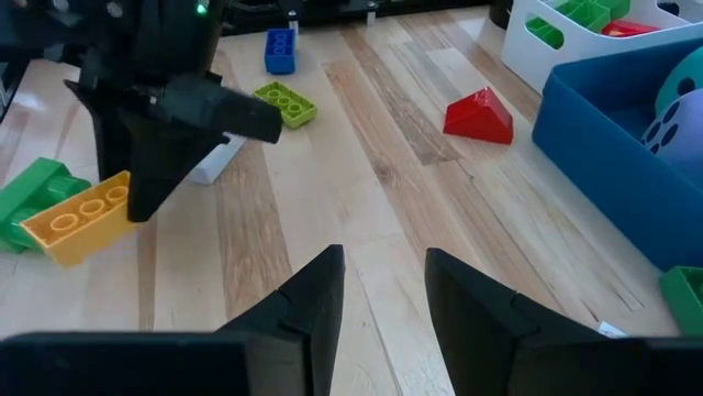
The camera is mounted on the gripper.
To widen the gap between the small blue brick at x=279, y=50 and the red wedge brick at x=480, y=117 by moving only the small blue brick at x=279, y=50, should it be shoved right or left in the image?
Left
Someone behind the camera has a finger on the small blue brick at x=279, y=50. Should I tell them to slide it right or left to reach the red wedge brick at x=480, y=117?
Right
